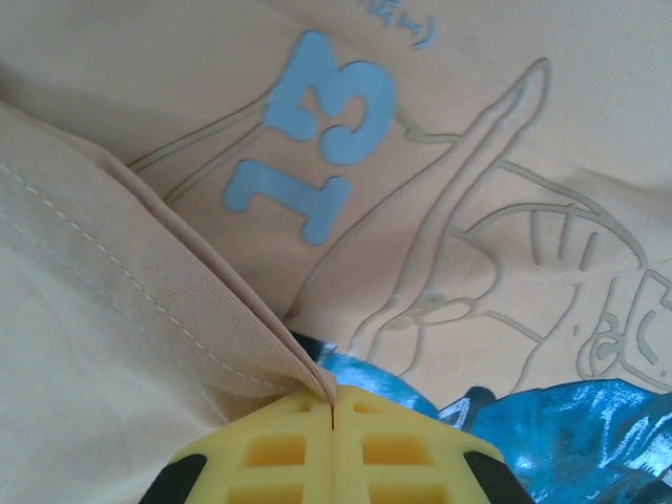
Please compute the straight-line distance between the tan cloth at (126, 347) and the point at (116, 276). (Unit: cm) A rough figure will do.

about 2 cm

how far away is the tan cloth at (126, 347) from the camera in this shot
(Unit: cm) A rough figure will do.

about 10 cm

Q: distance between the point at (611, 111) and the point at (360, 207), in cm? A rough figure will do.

about 7 cm

